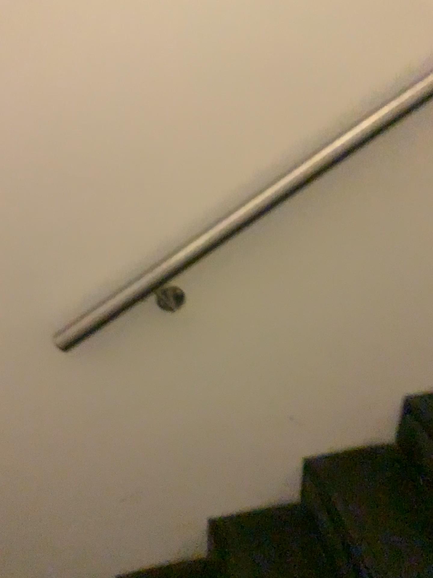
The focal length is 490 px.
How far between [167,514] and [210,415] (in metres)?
0.35

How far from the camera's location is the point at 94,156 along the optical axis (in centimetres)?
86

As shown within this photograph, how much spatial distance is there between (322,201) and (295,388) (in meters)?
0.49

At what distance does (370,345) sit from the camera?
1217 millimetres

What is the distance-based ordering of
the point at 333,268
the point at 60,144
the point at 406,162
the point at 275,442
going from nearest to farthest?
the point at 60,144 → the point at 406,162 → the point at 333,268 → the point at 275,442

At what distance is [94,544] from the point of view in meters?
1.31

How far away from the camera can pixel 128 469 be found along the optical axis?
1213mm

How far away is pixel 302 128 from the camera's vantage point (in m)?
0.93

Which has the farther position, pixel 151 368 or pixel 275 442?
pixel 275 442

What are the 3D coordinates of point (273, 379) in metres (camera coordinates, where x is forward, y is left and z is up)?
(1.19, -0.14, -0.24)

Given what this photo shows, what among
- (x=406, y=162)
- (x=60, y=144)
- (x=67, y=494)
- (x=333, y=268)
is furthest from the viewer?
(x=67, y=494)

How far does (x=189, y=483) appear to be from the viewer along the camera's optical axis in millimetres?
1290

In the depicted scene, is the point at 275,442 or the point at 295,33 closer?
the point at 295,33

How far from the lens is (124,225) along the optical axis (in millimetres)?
928

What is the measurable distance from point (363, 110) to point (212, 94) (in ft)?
0.94

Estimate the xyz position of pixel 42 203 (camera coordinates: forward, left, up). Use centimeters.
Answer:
(87, 31, 14)

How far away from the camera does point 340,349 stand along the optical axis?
1197 mm

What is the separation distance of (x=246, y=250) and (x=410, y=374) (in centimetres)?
63

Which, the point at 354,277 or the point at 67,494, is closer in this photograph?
the point at 354,277

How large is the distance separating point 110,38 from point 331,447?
114 centimetres

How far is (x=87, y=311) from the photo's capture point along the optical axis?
94cm

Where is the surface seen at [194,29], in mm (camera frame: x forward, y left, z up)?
(804, 36, 417)

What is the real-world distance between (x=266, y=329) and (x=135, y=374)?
31 cm
